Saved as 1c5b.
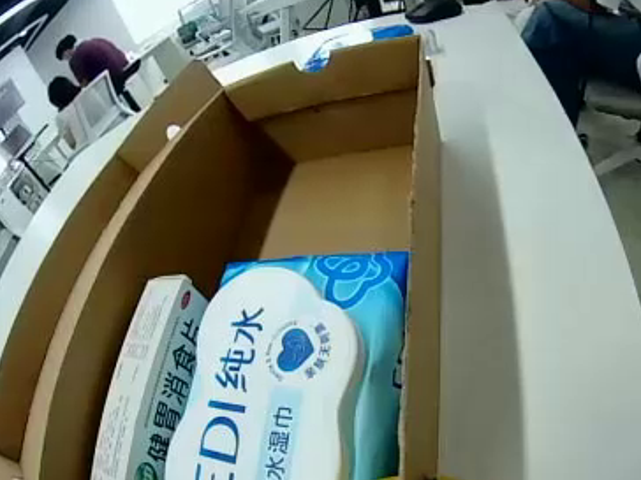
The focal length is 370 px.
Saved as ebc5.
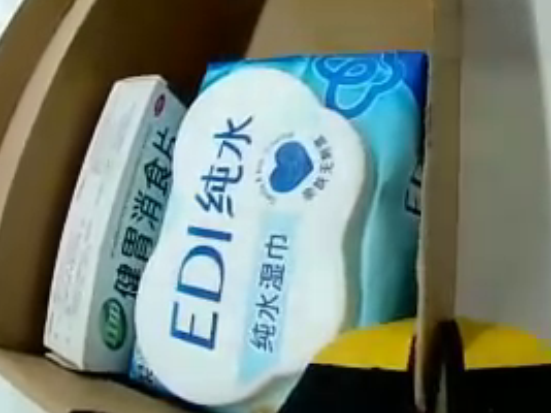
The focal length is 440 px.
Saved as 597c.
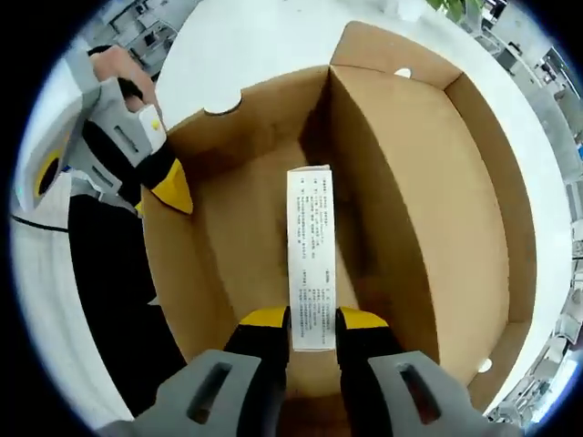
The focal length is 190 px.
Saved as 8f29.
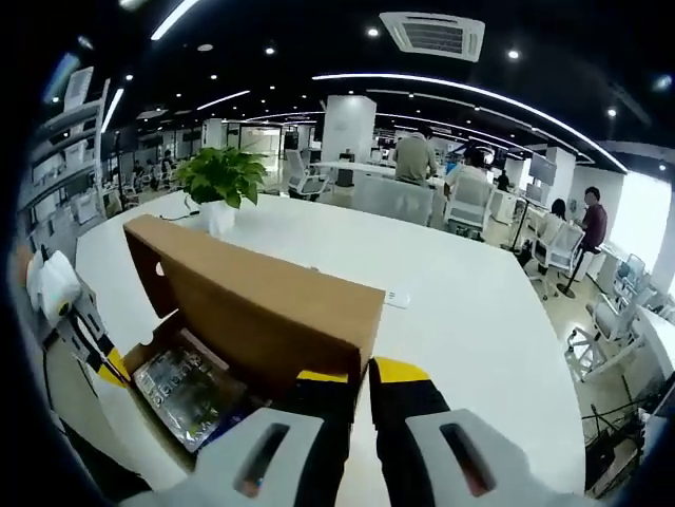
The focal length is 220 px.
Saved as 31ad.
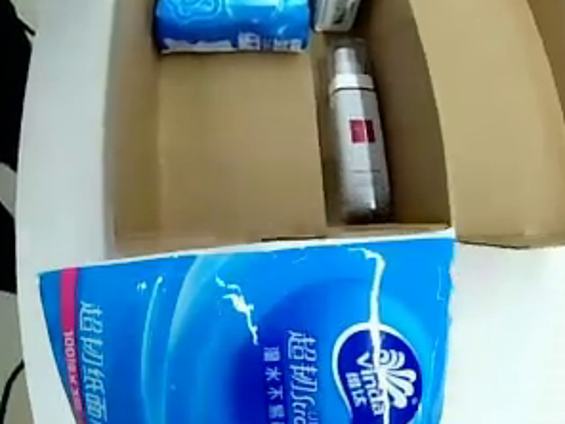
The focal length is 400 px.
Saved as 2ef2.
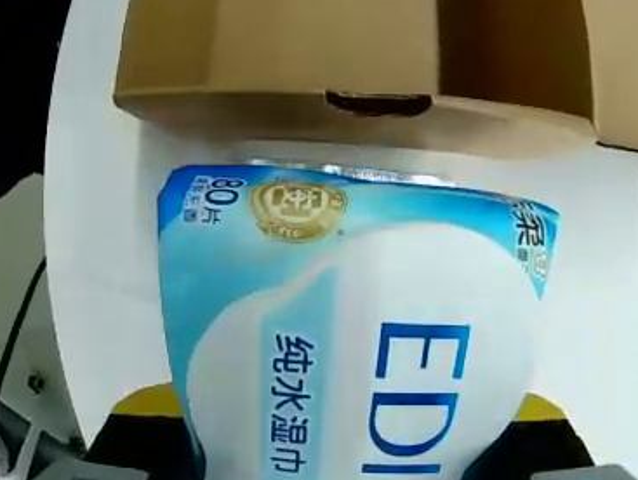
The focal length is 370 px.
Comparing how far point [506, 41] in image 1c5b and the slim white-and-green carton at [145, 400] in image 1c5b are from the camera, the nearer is the slim white-and-green carton at [145, 400] in image 1c5b.
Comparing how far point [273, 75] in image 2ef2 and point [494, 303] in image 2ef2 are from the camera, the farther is point [273, 75] in image 2ef2.
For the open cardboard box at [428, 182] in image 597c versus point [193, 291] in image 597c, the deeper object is point [193, 291] in image 597c.
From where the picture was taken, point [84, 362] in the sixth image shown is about 19.6 cm away.
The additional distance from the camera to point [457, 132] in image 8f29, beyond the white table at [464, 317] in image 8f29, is 445.5 cm.
